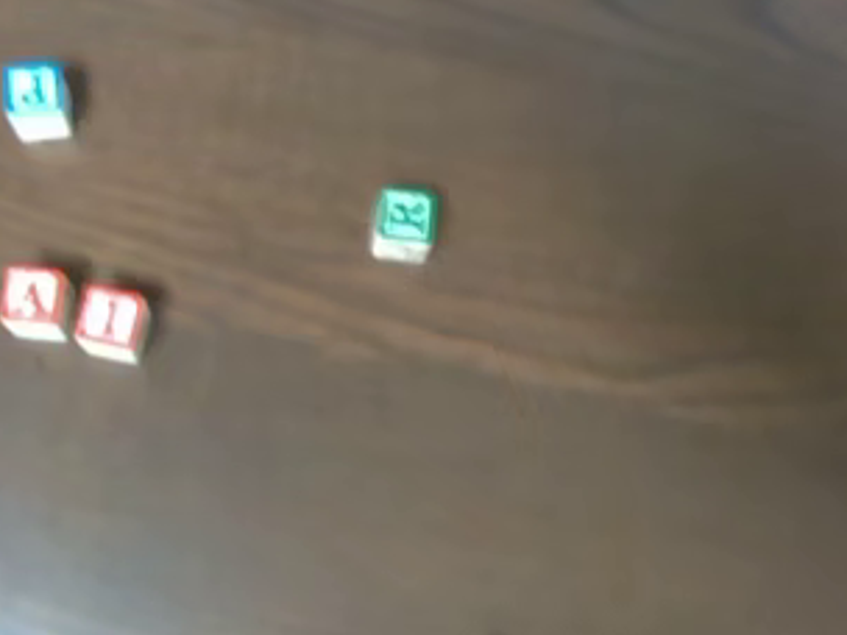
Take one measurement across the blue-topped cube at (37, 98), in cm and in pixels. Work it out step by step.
Physical size: about 4.1 cm
Edges: (33, 63), (43, 140)
Size in the image = sqrt((43 - 33)^2 + (140 - 63)^2) = 78 px
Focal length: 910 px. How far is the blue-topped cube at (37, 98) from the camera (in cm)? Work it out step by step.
Depth = focal length * physical size / size in the image = 910 * 4.1 / 78 = 47.8 cm
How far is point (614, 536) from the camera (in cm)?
48.6
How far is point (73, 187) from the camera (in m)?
0.52
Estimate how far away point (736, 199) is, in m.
0.53
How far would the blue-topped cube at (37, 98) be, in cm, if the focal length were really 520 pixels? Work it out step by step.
Depth = focal length * physical size / size in the image = 520 * 4.1 / 78 = 27.3 cm
